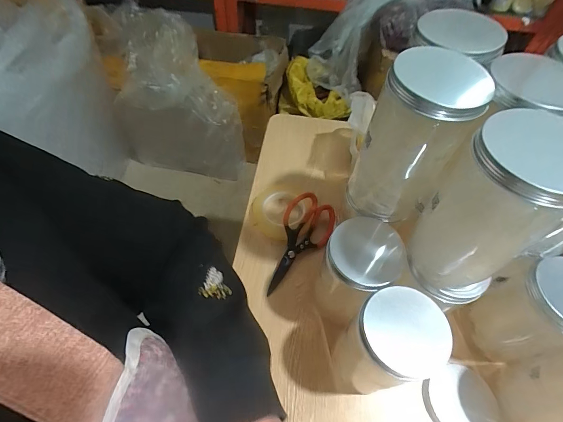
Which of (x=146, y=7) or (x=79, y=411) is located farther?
(x=146, y=7)

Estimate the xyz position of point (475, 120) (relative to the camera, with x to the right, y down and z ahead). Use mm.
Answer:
(176, -83, 286)

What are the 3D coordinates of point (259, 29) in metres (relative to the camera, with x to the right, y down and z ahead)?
(-0.107, -0.865, 1.497)

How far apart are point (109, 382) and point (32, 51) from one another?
132.0 cm

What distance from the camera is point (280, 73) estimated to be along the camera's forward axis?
144.6 cm

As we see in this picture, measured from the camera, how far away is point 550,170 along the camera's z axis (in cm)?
29.0

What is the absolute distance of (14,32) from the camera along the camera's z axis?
1.03 m

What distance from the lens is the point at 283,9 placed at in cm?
119.6

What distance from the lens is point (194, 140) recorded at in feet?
4.80

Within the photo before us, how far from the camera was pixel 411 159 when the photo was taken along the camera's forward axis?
0.35 metres

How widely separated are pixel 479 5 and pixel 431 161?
1.30 meters

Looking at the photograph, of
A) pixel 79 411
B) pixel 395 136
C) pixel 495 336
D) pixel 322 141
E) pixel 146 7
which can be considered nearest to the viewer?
pixel 79 411

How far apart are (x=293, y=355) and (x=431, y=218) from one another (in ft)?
0.98

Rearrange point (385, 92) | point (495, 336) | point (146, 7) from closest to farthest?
point (385, 92) → point (495, 336) → point (146, 7)

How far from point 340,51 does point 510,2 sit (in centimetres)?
67.8

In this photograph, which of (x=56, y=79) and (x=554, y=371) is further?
(x=56, y=79)

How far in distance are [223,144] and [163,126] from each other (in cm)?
27.3

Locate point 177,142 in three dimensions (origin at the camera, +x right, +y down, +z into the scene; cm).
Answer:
(-48.8, -32.1, 147.0)

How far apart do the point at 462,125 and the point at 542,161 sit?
3.09 inches

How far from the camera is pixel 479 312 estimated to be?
0.48 metres

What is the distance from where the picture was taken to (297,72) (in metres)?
1.38

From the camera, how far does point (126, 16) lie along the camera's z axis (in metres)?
1.36
